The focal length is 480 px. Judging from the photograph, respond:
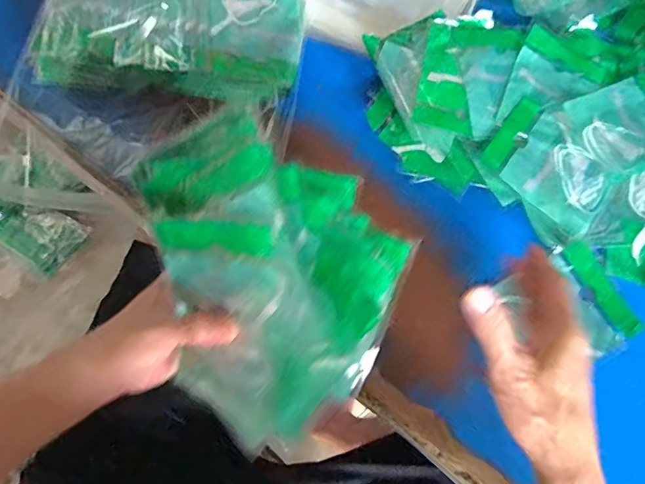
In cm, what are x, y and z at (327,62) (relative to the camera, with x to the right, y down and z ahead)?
(0.5, -19.4, 52.3)

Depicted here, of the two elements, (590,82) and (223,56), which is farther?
(590,82)

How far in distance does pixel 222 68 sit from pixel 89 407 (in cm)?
33.1

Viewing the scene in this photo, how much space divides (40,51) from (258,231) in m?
0.337

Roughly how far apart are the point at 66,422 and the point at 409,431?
0.937 feet

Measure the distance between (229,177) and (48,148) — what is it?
3.582ft

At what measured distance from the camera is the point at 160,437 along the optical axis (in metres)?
0.514

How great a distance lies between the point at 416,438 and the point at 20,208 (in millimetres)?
1154

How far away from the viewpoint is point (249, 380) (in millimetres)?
332

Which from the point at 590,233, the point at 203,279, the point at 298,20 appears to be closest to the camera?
the point at 203,279

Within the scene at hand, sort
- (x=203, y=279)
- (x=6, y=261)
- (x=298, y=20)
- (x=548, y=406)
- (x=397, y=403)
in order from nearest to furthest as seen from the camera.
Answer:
(x=548, y=406), (x=203, y=279), (x=397, y=403), (x=298, y=20), (x=6, y=261)

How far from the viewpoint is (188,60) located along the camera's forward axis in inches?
18.82

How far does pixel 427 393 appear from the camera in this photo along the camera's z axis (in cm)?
42.3

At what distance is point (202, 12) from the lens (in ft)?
1.619

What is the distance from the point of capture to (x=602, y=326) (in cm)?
44.6

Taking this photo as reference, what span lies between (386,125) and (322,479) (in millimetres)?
405

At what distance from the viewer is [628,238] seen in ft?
1.588

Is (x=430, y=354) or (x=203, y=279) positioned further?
(x=430, y=354)

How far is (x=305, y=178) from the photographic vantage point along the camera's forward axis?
332 millimetres

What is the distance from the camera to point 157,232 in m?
0.349

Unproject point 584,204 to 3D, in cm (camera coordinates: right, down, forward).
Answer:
(26.4, -3.8, 48.7)

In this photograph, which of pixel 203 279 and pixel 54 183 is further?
pixel 54 183

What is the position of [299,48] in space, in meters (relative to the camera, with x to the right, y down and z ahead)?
(-0.025, -0.209, 0.521)
